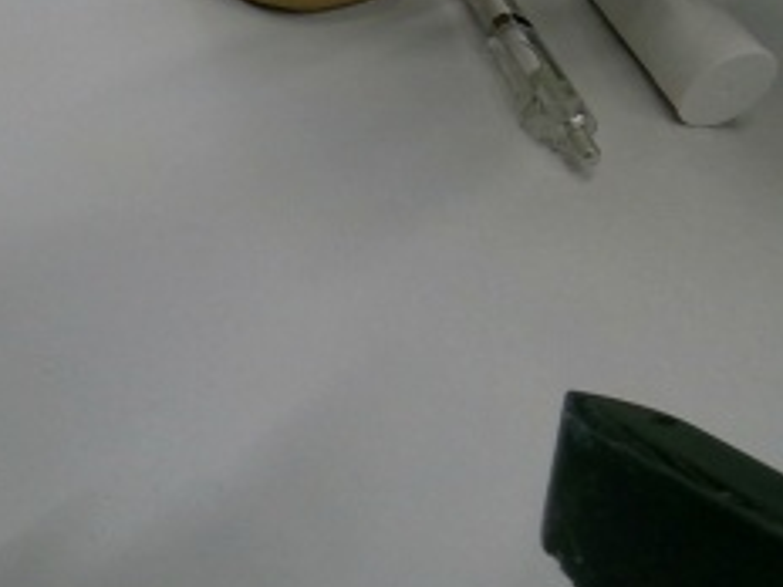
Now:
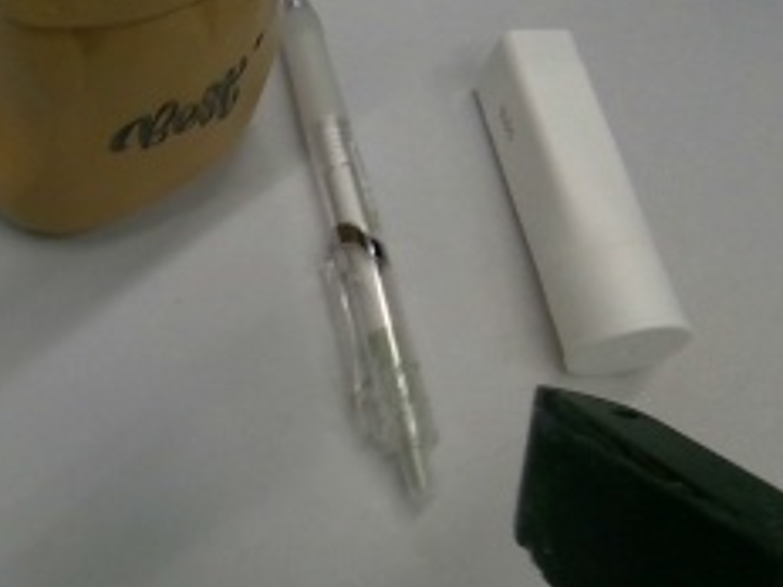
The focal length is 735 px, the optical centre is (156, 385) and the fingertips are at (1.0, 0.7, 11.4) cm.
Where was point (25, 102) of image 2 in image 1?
out of view
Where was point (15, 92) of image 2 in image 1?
out of view
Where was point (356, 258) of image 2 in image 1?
[509, 30]
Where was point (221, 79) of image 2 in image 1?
out of view
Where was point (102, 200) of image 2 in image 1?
out of view
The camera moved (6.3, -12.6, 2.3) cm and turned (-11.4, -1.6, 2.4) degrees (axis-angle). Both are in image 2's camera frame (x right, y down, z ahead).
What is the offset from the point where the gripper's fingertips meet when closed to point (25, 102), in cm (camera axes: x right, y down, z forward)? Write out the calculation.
Same point in image 1: out of view, so can't triangulate
Estimated depth ≈ 13.8 cm
Right of the camera = (x - centre x) * depth / focal length = (25 - 156) * 13.8 / 735 = -2.5 cm
Down from the camera = (y - centre y) * depth / focal length = (102 - 385) * 13.8 / 735 = -5.3 cm
From the fingertips = (right, down, depth) - fingertips = (-2.5, -5.3, 13.8) - (1.0, 0.7, 11.4) = (-3.5, -6.0, 2.4) cm
Would closing now pinch that exact spot? no
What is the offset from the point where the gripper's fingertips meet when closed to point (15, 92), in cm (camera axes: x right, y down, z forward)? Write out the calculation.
Same point in image 1: out of view, so can't triangulate
Estimated depth ≈ 13.7 cm
Right of the camera = (x - centre x) * depth / focal length = (15 - 156) * 13.7 / 735 = -2.6 cm
Down from the camera = (y - centre y) * depth / focal length = (92 - 385) * 13.7 / 735 = -5.5 cm
From the fingertips = (right, down, depth) - fingertips = (-2.6, -5.5, 13.7) - (1.0, 0.7, 11.4) = (-3.6, -6.2, 2.3) cm
Would closing now pinch that exact spot? no
